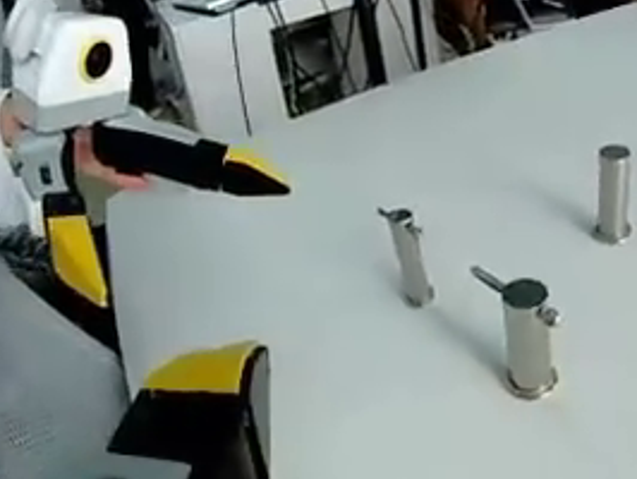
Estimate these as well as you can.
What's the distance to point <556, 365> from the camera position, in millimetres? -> ~237 mm.
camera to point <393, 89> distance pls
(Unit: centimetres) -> ~63.3 cm.
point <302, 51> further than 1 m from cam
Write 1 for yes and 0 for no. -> 1
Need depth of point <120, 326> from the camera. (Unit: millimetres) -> ~367 mm.
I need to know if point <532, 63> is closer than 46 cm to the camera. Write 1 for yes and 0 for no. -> 0
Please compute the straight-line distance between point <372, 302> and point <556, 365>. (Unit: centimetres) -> ~12.2 cm.
